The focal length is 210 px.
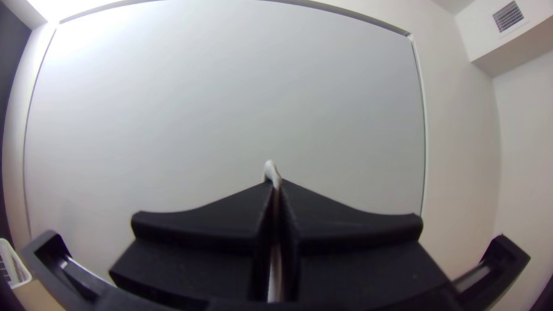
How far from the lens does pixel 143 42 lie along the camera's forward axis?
0.529 metres

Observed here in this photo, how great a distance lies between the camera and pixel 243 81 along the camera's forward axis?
1.878ft

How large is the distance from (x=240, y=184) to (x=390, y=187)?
0.490 meters

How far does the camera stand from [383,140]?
24.68 inches

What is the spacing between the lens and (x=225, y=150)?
0.564 meters

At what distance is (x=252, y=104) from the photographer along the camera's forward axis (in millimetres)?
575

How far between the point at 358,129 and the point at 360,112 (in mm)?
59

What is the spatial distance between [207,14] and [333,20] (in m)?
0.454

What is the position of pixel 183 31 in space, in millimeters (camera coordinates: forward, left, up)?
(549, 317, 403)

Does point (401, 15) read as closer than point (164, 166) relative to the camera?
No

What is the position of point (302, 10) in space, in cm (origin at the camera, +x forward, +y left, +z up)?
(60.0, -9.3, 51.1)

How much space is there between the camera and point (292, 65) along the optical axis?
59.1cm

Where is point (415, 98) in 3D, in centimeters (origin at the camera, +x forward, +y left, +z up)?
(65.3, -54.2, 20.6)

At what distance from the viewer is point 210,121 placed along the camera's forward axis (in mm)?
560

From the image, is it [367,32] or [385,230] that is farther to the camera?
[367,32]

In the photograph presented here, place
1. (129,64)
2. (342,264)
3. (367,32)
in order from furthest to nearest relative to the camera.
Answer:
(367,32) → (129,64) → (342,264)

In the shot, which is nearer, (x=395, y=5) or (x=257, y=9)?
(x=257, y=9)

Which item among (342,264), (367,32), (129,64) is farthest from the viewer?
(367,32)

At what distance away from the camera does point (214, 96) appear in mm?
562

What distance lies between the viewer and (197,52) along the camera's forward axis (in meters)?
0.556

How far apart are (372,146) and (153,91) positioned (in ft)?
2.356

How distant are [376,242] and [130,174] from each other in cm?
67.6

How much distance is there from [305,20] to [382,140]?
0.492m
